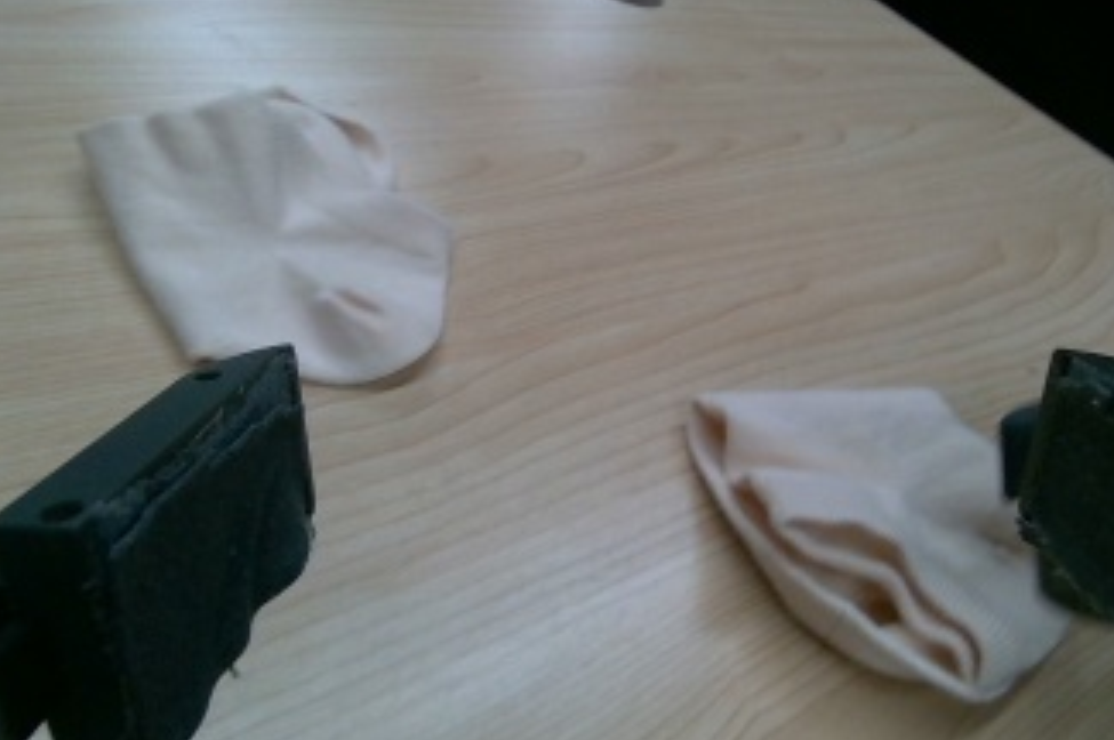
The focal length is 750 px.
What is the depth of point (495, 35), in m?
0.361
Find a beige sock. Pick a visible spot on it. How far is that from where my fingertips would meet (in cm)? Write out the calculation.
Where the fingertips would meet: pixel (653, 412), depth: about 11.4 cm
Beige sock: pixel (848, 474), depth: about 19.9 cm
Forward = object depth - fingertip depth = 19.9 - 11.4 = 8.5 cm
Right of the fingertips: about 6.0 cm
Down from the fingertips: about 2.2 cm
Total distance = sqrt(forward^2 + right^2 + down^2) = sqrt(8.5^2 + 6.0^2 + 2.2^2) = 10.6 cm
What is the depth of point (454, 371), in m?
0.208
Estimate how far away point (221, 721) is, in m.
0.136
